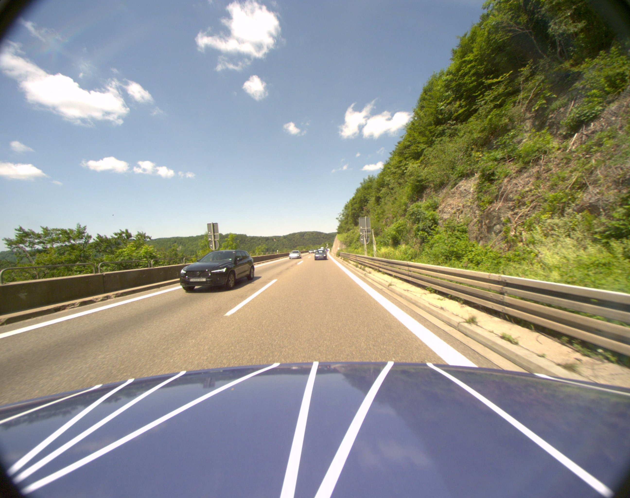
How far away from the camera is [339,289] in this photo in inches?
348

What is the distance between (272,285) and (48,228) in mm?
15185

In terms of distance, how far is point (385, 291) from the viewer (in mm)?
8119

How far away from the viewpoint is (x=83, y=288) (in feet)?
24.0

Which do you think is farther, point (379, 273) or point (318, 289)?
point (379, 273)

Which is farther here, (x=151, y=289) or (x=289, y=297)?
(x=151, y=289)

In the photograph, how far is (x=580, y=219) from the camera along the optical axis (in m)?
5.85

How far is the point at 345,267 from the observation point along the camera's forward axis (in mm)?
18038

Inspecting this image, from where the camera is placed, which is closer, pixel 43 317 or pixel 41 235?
pixel 43 317

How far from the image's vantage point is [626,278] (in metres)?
4.01

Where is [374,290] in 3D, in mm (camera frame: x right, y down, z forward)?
(2235, 1486, 8481)

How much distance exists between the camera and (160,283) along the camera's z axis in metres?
10.7

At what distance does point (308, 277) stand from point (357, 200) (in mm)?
44829

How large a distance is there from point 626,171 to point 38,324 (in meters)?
14.8

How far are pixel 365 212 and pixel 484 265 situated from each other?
1699 inches

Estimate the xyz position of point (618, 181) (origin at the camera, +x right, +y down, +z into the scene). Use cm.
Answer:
(741, -171, 542)

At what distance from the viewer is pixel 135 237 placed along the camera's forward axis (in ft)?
52.9

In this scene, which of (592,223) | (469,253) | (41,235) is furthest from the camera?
(41,235)

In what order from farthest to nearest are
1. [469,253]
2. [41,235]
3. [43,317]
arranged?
[41,235], [469,253], [43,317]

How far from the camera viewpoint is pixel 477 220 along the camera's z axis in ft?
34.9

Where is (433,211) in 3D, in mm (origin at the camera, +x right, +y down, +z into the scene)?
(7641, -2568, 14348)

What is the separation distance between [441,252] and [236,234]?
3164 centimetres

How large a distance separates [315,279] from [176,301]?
6.41m
